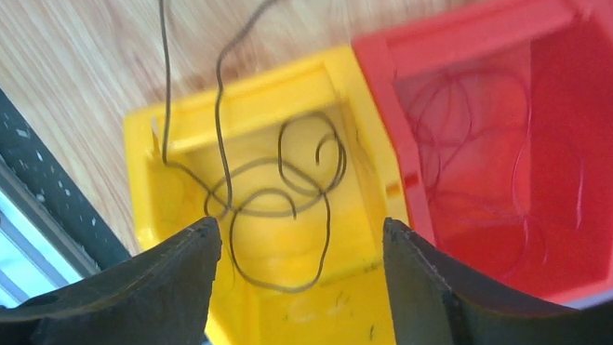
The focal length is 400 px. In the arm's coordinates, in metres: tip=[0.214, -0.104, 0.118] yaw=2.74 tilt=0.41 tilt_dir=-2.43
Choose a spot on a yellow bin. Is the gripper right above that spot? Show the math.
Yellow bin: pixel (292, 338)
Where the gripper would land: (272, 128)
Error right in the image ~ 0.000 m
Error up in the image ~ -0.134 m
Image right, in the arm's axes = (cos(yaw), sin(yaw)) = (cos(2.74), sin(2.74)) = (-0.920, 0.391)
Image up, in the arm's axes = (-sin(yaw), cos(yaw)) = (-0.391, -0.920)
Move = error right * image right + error up * image up = 0.000 * (-0.920, 0.391) + (-0.134) * (-0.391, -0.920) = (0.052, 0.123) m
Target = tip + move = (0.214, -0.104) + (0.052, 0.123) = (0.266, 0.019) m
Distance to move = sqrt(0.052**2 + 0.123**2) = 0.134 m
Lined up (within 0.02 m)? 0.134 >= 0.02, so no
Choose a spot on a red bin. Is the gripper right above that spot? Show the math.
Red bin: pixel (516, 81)
Where the gripper would land: (272, 128)
Error right in the image ~ 0.154 m
Error up in the image ~ 0.021 m
Image right, in the arm's axes = (cos(yaw), sin(yaw)) = (cos(2.74), sin(2.74)) = (-0.920, 0.391)
Image up, in the arm's axes = (-sin(yaw), cos(yaw)) = (-0.391, -0.920)
Move = error right * image right + error up * image up = 0.154 * (-0.920, 0.391) + 0.021 * (-0.391, -0.920) = (-0.150, 0.041) m
Target = tip + move = (0.214, -0.104) + (-0.150, 0.041) = (0.064, -0.063) m
Distance to move = sqrt((-0.150)**2 + 0.041**2) = 0.156 m
Lined up (within 0.02 m)? 0.156 >= 0.02, so no
